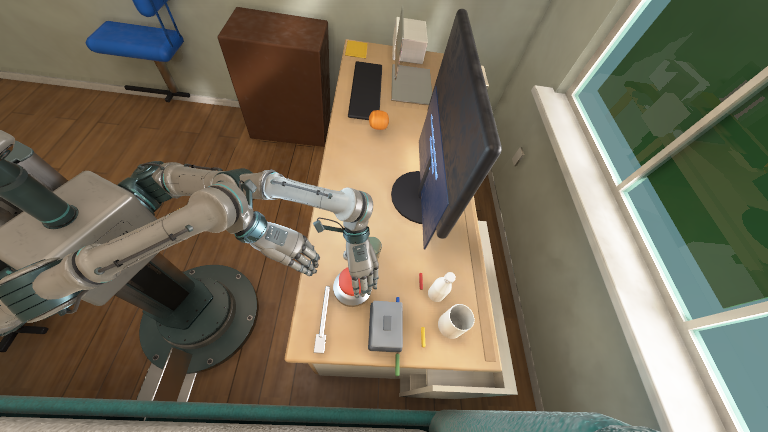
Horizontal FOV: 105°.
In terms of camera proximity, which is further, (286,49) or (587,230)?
(286,49)

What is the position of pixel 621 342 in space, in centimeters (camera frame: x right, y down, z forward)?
(87.3, 46.5, 110.3)

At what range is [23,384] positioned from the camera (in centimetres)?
132.7

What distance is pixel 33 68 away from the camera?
7.250 feet

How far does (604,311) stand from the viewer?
118.8cm

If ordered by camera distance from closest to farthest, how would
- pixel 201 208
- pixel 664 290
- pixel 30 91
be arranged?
pixel 201 208 → pixel 664 290 → pixel 30 91

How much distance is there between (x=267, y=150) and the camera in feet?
7.298

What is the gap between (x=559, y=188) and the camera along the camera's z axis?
1524 mm

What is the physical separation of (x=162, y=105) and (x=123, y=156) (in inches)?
21.48

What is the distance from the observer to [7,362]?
1.361 metres

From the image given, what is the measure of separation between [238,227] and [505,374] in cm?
94.8

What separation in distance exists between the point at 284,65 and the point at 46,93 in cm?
200.0

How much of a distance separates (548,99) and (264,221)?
162.5 centimetres

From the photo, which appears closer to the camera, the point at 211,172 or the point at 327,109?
the point at 211,172

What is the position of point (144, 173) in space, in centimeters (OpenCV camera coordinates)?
(-66.1, -11.7, 82.9)

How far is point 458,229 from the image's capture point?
116.2cm

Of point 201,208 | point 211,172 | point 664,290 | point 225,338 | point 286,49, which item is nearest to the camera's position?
point 201,208

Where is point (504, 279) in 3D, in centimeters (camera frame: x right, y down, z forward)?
(76.5, 40.3, 190.6)

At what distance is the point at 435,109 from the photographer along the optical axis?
105.2 centimetres

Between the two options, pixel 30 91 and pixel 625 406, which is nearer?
pixel 625 406

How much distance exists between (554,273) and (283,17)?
2119 mm

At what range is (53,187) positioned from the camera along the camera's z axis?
771 mm

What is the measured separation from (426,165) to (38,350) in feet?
6.459
